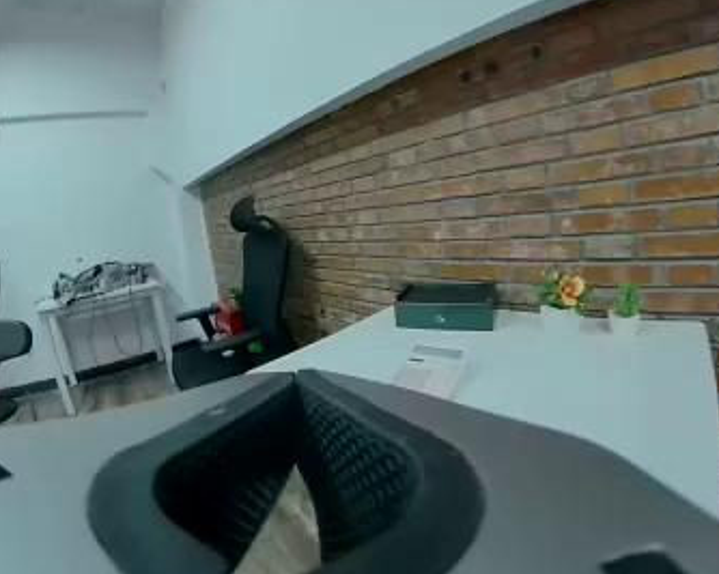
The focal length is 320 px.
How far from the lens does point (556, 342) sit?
0.675 m

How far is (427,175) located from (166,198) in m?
2.400

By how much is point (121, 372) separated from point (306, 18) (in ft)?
9.287

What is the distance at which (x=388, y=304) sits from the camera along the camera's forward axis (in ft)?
4.026

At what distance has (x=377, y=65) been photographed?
0.776 metres

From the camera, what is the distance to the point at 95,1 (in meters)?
1.496

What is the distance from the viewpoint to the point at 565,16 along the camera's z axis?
53.9 cm

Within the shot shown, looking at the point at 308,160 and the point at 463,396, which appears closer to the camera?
the point at 463,396

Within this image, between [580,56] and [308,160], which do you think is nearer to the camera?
[580,56]

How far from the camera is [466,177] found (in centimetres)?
87.1

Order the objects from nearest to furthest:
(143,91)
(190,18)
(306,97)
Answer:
(306,97) < (190,18) < (143,91)

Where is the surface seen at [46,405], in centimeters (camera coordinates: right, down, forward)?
(-216.2, 100.8, 170.5)

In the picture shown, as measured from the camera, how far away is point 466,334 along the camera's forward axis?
0.803 meters

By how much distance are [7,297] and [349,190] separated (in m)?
2.647

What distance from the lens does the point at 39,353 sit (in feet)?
5.952

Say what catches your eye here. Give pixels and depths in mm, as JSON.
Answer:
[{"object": "calculator", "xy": [431, 355], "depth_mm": 670}]

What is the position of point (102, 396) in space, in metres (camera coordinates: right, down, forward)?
(-1.791, 0.900, 1.924)

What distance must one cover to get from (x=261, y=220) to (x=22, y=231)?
2.012 metres
